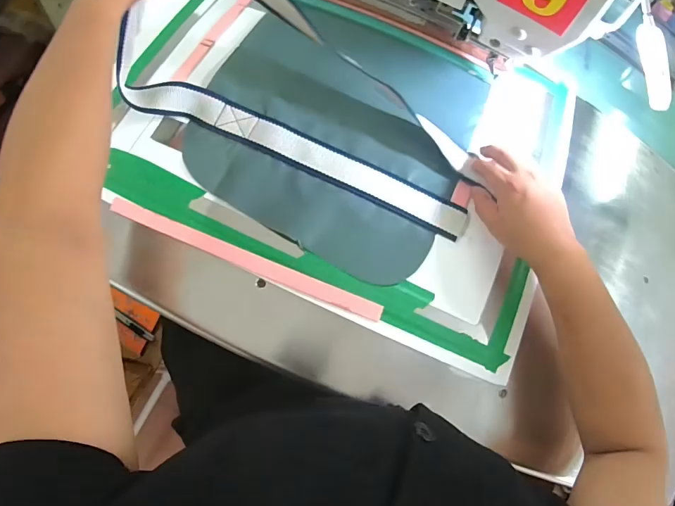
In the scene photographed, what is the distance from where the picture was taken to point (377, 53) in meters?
0.480

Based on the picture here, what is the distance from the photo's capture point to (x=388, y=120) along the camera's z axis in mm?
450

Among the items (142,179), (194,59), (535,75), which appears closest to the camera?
(142,179)

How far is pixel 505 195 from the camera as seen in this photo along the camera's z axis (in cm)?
37.7

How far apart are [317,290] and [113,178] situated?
23.5 cm

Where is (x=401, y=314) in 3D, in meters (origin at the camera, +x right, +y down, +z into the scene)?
(0.060, 0.057, 0.401)

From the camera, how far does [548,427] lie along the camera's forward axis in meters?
0.413

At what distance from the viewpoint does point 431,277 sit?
16.30 inches

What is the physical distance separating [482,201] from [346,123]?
0.524 ft

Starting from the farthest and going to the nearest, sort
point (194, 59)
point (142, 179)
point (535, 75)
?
1. point (535, 75)
2. point (194, 59)
3. point (142, 179)

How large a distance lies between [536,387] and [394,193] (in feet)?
0.849

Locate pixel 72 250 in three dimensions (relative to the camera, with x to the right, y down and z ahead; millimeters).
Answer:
(-155, -2, 221)

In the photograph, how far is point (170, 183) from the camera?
0.402 metres

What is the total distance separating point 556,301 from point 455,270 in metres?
0.107

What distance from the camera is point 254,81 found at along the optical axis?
17.08 inches

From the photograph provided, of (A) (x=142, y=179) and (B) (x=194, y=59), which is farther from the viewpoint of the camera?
(B) (x=194, y=59)

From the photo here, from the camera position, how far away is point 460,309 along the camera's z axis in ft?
1.341

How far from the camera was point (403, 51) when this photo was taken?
1.576 feet

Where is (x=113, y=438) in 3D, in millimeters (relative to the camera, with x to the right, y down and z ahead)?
(-112, 94, 184)

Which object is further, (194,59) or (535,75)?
(535,75)

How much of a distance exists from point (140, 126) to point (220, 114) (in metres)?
0.090

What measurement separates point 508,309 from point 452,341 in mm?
70
